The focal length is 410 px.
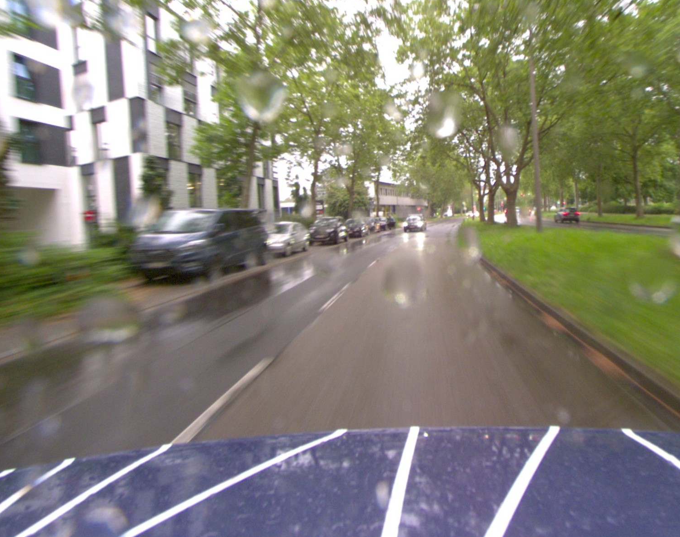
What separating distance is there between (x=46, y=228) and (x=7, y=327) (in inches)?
755

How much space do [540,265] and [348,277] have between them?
5.42 m

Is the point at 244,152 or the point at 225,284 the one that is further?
the point at 244,152

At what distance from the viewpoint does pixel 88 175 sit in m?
34.0

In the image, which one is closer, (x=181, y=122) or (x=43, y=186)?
(x=43, y=186)

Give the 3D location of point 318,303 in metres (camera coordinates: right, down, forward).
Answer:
(-0.32, 0.65, 8.55)

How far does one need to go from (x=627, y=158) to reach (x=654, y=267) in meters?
43.2

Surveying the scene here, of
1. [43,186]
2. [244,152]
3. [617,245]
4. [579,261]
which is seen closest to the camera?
[579,261]

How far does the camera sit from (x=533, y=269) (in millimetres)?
7693

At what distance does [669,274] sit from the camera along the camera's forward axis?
18.7 ft

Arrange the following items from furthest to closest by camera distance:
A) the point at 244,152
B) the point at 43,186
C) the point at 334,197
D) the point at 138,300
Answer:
the point at 334,197, the point at 43,186, the point at 244,152, the point at 138,300

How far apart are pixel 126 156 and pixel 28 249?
22.8 meters

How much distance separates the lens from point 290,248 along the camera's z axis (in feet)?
59.6

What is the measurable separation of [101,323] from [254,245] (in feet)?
21.3

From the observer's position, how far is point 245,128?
63.8 ft

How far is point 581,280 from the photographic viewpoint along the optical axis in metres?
6.24

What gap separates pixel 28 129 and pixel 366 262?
1911cm

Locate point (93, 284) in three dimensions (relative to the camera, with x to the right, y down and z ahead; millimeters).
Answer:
(-4821, 243, 9577)

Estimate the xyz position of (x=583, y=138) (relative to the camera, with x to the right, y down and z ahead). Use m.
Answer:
(20.99, -11.04, 31.41)

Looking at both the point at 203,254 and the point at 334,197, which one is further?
the point at 334,197

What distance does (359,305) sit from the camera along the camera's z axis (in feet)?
26.5

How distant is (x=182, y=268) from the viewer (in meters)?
11.1

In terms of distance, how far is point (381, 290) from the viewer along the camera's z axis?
955cm
